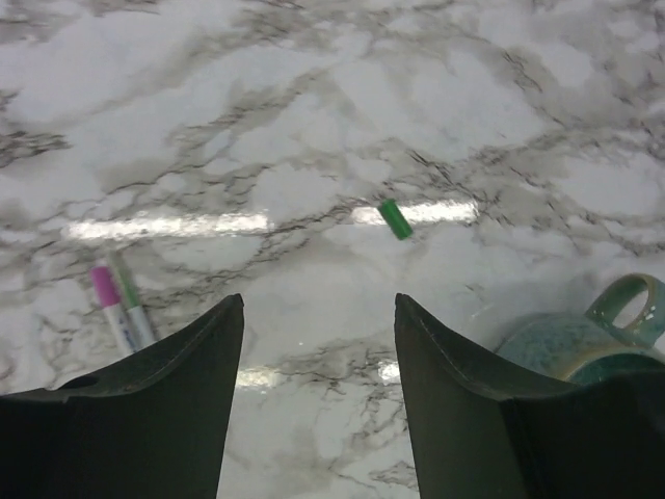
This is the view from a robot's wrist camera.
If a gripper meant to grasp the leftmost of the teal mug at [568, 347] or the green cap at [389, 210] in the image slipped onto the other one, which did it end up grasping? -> The teal mug
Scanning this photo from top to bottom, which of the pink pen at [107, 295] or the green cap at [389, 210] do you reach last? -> The pink pen
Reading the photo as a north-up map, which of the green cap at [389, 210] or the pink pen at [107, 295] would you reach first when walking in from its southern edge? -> The pink pen
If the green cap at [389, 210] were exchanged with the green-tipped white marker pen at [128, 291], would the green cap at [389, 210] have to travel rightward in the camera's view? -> No
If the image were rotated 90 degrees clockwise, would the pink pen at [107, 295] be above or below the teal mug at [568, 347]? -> Above
